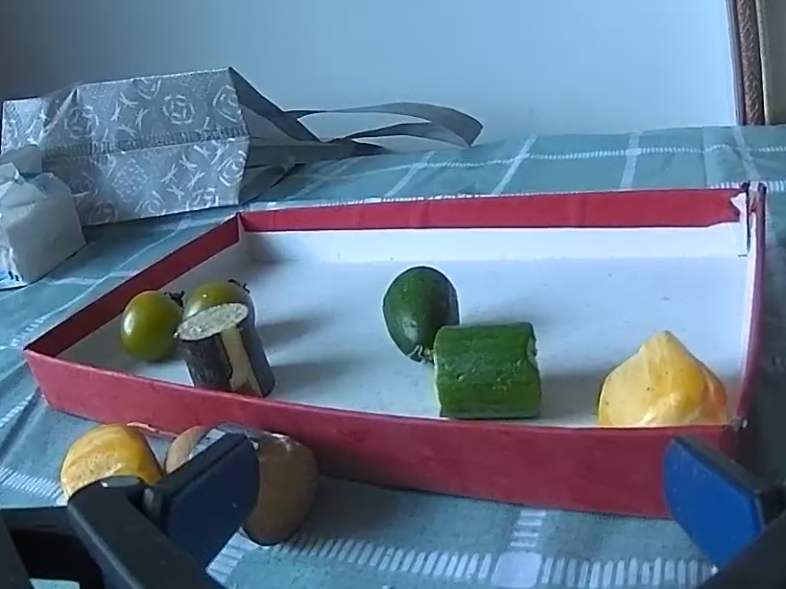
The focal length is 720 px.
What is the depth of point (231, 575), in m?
0.20
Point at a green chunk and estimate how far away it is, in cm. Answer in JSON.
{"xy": [484, 366], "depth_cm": 23.9}
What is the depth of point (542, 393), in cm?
26.0
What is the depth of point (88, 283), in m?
0.48
